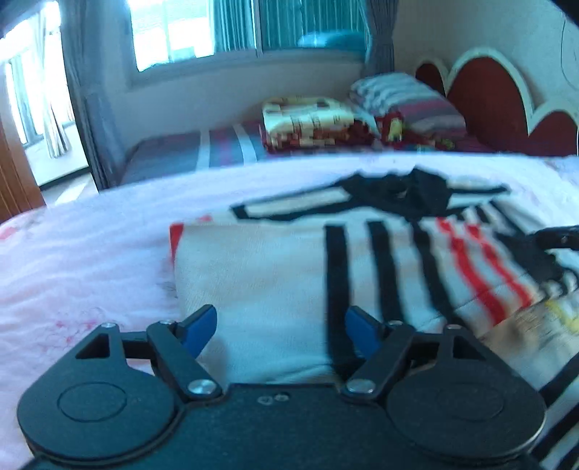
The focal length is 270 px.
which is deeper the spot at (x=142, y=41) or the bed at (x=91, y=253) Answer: The more distant is the spot at (x=142, y=41).
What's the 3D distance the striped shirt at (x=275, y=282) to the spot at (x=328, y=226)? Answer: It comes to 7.8 centimeters.
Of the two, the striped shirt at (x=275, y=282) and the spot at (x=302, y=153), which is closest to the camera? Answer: It's the striped shirt at (x=275, y=282).
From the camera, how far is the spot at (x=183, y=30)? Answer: Estimated at 126.9 centimeters.
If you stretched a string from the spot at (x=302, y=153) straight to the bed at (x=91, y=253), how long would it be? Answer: roughly 98.8 centimeters
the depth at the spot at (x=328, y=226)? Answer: 23.6 centimeters or so.
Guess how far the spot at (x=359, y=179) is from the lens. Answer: The depth is 30.8 centimeters.
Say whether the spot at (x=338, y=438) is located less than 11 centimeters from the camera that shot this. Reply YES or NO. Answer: YES.
